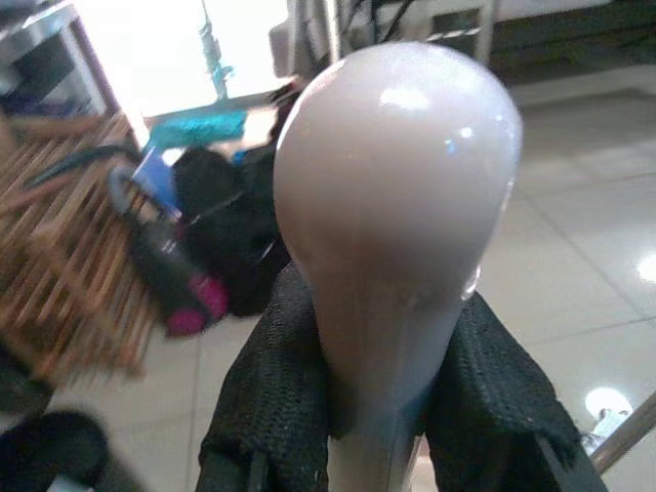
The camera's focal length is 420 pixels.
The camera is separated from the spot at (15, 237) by 30 inches.
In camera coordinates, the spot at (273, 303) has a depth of 3 inches.
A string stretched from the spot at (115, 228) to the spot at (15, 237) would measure 10 inches.
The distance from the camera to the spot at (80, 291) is 32 inches.
